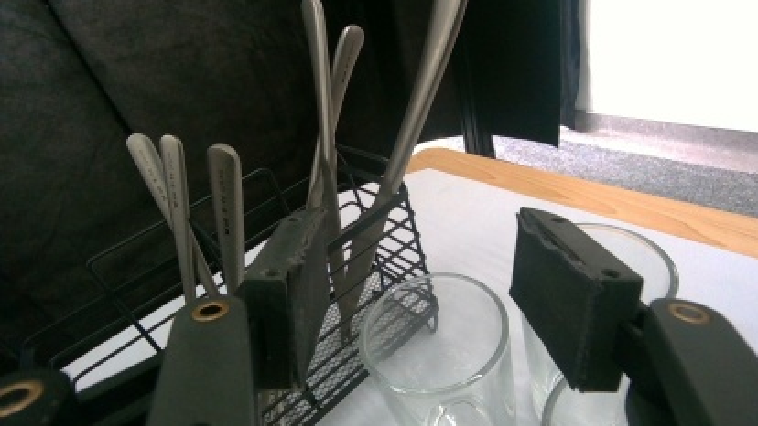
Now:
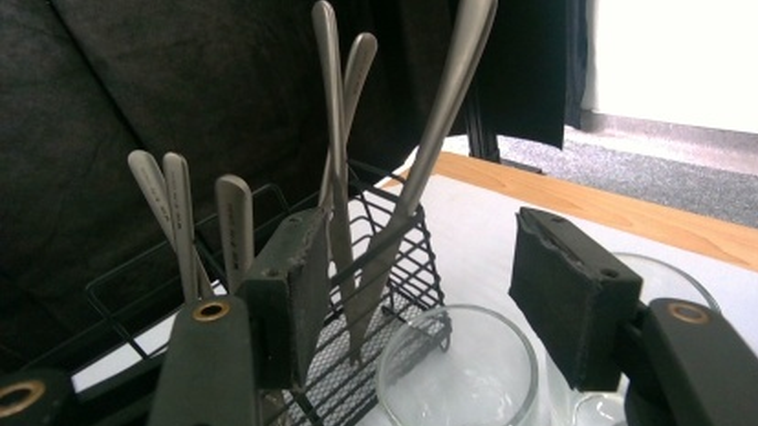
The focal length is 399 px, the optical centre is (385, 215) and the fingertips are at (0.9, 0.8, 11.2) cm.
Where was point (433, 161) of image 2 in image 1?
[414, 140]
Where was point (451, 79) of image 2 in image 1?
[429, 63]
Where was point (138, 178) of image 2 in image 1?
[136, 160]
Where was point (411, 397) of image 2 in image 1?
[399, 372]
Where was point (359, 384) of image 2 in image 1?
[349, 356]
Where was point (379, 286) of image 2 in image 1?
[368, 259]
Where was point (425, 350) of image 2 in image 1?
[413, 328]
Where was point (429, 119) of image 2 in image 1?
[410, 101]
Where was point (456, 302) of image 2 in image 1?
[442, 282]
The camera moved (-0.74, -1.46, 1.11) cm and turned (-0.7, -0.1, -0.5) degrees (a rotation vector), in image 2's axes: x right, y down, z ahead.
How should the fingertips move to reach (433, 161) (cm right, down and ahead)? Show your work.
In image 1: (414, 140)
Lens distortion: small
Corrected for the turn = (414, 140) rotated by (0.7, 0.1, 0.5) degrees = (415, 135)
Parallax in y = 135 − 161 = -26 px
Pixels from centre = 135 − 215 = -80 px
Depth = (focal length × move down − pixels from centre × move ahead) ÷ parallax = (399 × (-1.46) − (-80) × 1.11) ÷ (-26) = (-582.54 − (-88.8)) ÷ (-26) = -493.74 ÷ (-26) = 19.0 cm
Right of the camera = (x − centre x) × depth ÷ focal length = (433 − 385) × 19.0 ÷ 399 = 2.3 cm
Down from the camera = (y − centre y) × depth ÷ focal length = (161 − 215) × 19.0 ÷ 399 = -2.6 cm
From the fingertips = (right, down, depth) − fingertips = (2.3, -2.6, 19.0) − (0.9, 0.8, 11.2) = (1.4, -3.4, 7.8) cm
Between the fingers? no
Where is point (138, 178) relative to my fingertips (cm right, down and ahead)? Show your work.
In image 1: (136, 160)
Lens distortion: small
Corrected for the turn = (136, 160) rotated by (0.7, 0.1, 0.5) degrees = (137, 153)
Parallax in y = 153 − 178 = -25 px
Pixels from centre = 153 − 215 = -62 px
Depth = (focal length × move down − pixels from centre × move ahead) ÷ parallax = (399 × (-1.46) − (-62) × 1.11) ÷ (-25) = (-582.54 − (-68.82)) ÷ (-25) = -513.72 ÷ (-25) = 20.5 cm
Right of the camera = (x − centre x) × depth ÷ focal length = (138 − 385) × 20.5 ÷ 399 = -12.7 cm
Down from the camera = (y − centre y) × depth ÷ focal length = (178 − 215) × 20.5 ÷ 399 = -1.9 cm
From the fingertips = (right, down, depth) − fingertips = (-12.7, -1.9, 20.5) − (0.9, 0.8, 11.2) = (-13.6, -2.7, 9.3) cm
Between the fingers? no
